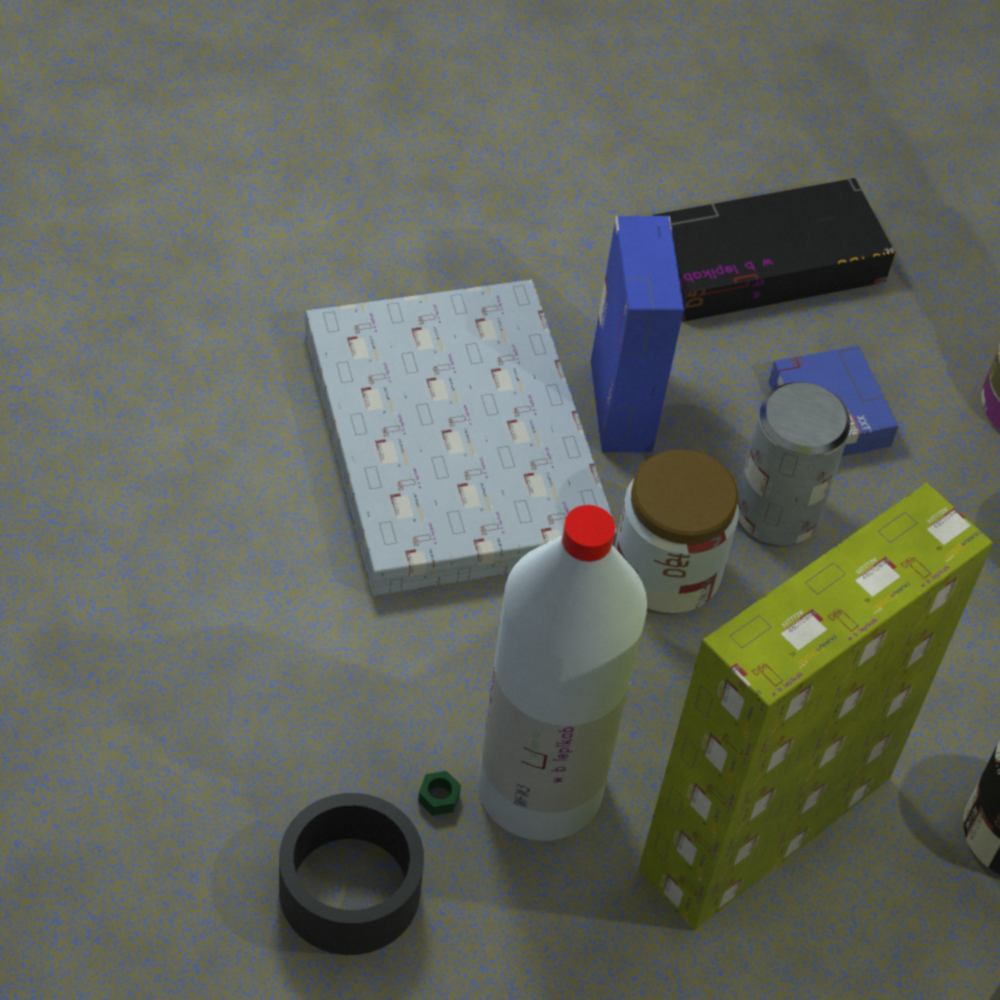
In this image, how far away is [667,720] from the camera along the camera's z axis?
1.653 meters

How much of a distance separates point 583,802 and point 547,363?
387 millimetres

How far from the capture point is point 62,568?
1687mm

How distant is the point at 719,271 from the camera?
1.856m

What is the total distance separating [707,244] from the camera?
187.3 cm

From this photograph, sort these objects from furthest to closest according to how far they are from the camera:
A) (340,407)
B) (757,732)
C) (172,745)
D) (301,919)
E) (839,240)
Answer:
(839,240) > (340,407) > (172,745) > (301,919) > (757,732)

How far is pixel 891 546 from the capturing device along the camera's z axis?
1.394m

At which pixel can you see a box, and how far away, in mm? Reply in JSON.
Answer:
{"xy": [636, 333], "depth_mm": 1674}

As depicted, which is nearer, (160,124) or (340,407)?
(340,407)

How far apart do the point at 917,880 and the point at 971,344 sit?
492 millimetres

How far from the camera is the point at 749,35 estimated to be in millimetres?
2077

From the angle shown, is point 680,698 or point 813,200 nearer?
point 680,698

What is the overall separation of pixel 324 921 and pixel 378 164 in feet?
2.345

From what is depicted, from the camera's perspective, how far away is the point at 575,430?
1757 mm

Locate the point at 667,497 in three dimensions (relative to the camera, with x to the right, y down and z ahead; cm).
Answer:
(11.8, -0.2, 164.1)

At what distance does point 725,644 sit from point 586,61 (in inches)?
33.11

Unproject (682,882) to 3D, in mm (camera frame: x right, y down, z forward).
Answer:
(120, 252, 1533)

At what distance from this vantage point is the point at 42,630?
165.5 centimetres
